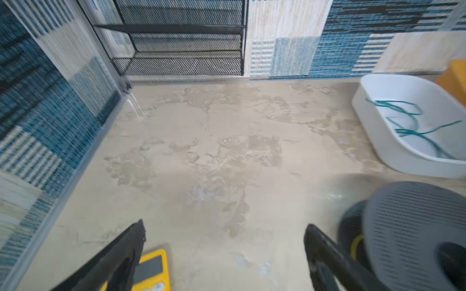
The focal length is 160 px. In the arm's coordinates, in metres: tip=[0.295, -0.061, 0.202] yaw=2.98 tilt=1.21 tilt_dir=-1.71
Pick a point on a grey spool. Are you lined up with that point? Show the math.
Grey spool: at (415, 213)
Where the gripper would land if it went straight down: (228, 275)
Gap right in the picture: about 0.243 m
Gap up in the picture: about 0.050 m
Picture right, in the arm's axes = (cos(yaw), sin(yaw)) = (cos(2.98), sin(2.98)) = (-0.987, 0.161)
Picture up, in the arm's axes = (-sin(yaw), cos(yaw)) = (-0.161, -0.987)
Move = gap right * picture right + gap up * picture up = 0.243 * (-0.987, 0.161) + 0.050 * (-0.161, -0.987) = (-0.248, -0.010) m
Target = tip + move = (0.295, -0.061) + (-0.248, -0.010) = (0.047, -0.071) m
Length of the move = sqrt((-0.248)^2 + (-0.010)^2) = 0.248 m
Lined up (within 0.02 m)? 0.248 >= 0.02, so no
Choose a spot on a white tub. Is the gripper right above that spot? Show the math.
White tub: at (408, 154)
Where the gripper would land if it went straight down: (228, 275)
Gap right in the picture: about 0.313 m
Gap up in the picture: about 0.144 m
Picture right, in the arm's axes = (cos(yaw), sin(yaw)) = (cos(2.98), sin(2.98)) = (-0.987, 0.161)
Picture up, in the arm's axes = (-sin(yaw), cos(yaw)) = (-0.161, -0.987)
Move = gap right * picture right + gap up * picture up = 0.313 * (-0.987, 0.161) + 0.144 * (-0.161, -0.987) = (-0.332, -0.092) m
Target = tip + move = (0.295, -0.061) + (-0.332, -0.092) = (-0.037, -0.153) m
Length of the move = sqrt((-0.332)^2 + (-0.092)^2) = 0.345 m
Lined up (within 0.02 m)? 0.345 >= 0.02, so no
